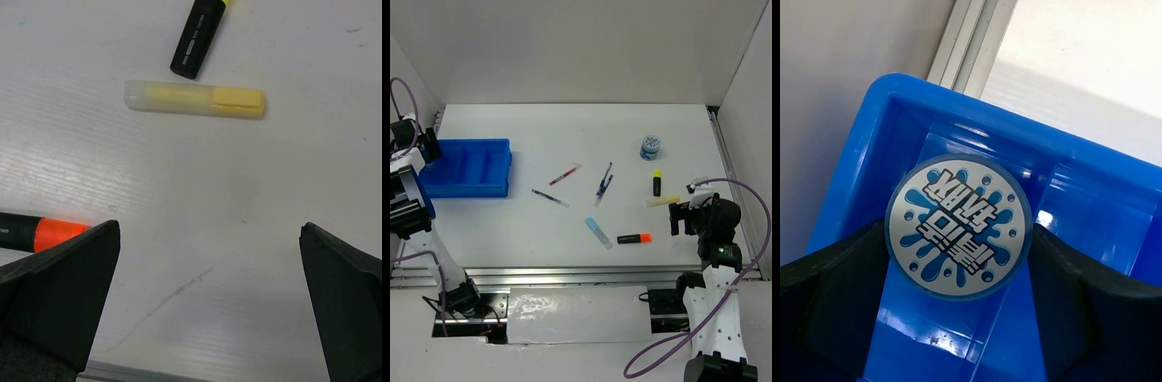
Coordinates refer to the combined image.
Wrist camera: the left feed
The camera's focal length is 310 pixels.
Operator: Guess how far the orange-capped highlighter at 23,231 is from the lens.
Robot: 23.2 centimeters from the camera.
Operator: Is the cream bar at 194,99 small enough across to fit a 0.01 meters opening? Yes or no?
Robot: No
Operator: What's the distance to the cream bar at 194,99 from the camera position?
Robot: Looks like 26.0 centimeters.
